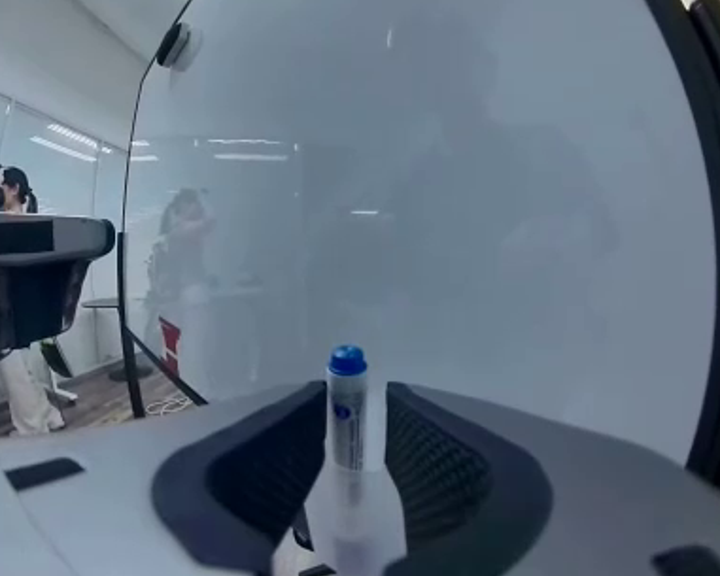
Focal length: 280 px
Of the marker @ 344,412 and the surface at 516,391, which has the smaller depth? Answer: the marker @ 344,412
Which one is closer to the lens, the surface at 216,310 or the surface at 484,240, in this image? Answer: the surface at 484,240
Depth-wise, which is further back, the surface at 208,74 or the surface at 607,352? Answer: the surface at 208,74
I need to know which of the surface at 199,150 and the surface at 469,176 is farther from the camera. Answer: the surface at 199,150
